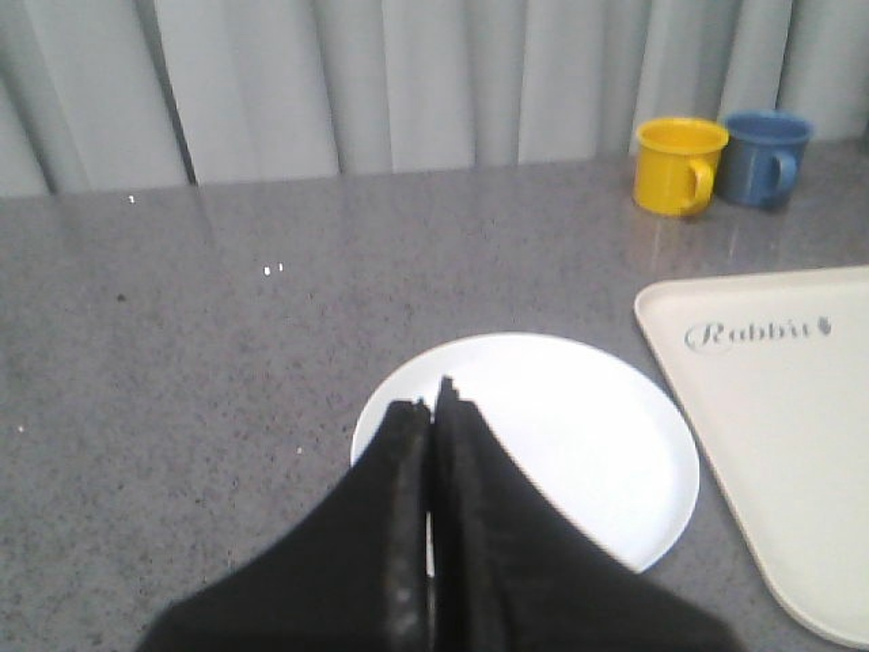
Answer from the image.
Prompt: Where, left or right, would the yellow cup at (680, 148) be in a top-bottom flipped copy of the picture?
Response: right

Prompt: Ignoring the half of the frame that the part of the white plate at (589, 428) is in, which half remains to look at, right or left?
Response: left

